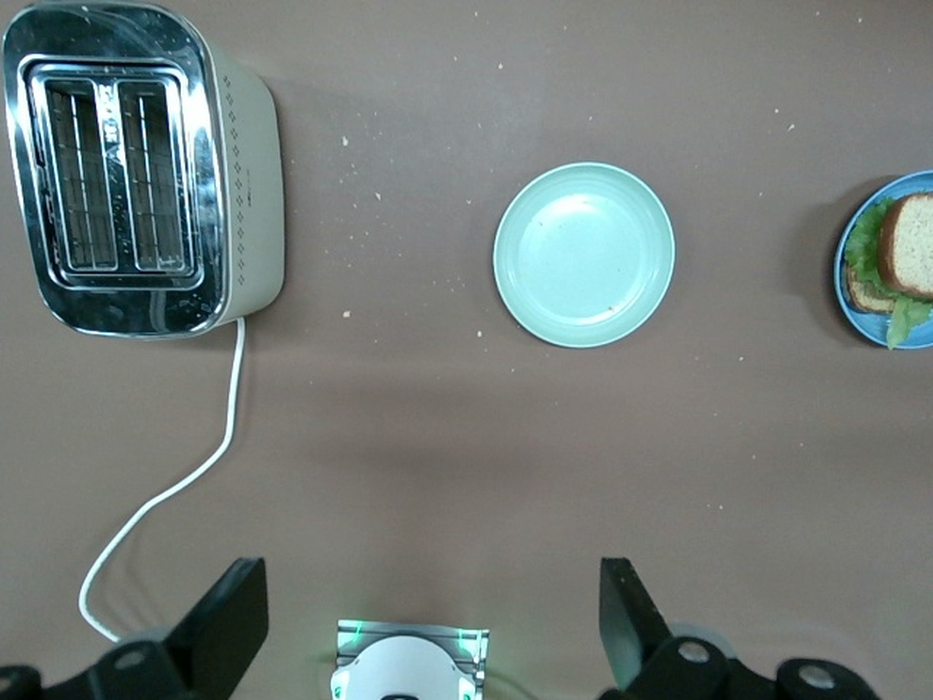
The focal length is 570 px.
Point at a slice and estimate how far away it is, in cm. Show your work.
Pixel: (906, 239)
Endpoints: (905, 197), (905, 292)
Size in the image = 292 - 197 = 95 px
Actual size ≈ 9.6 cm
Depth = focal length × actual size / size in the image = 570 × 9.6 / 95 = 57.6 cm
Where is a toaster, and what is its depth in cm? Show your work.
Pixel: (143, 134)
Endpoints: (16, 177), (279, 155)
Size in the image = √((279 - 16)² + (177 - 155)²) = 264 px
Actual size ≈ 21.5 cm
Depth = focal length × actual size / size in the image = 570 × 21.5 / 264 = 46.4 cm
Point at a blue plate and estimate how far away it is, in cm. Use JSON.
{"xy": [869, 324], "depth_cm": 64.6}
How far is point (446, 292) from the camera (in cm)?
63.3
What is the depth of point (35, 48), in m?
0.400
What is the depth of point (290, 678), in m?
0.738
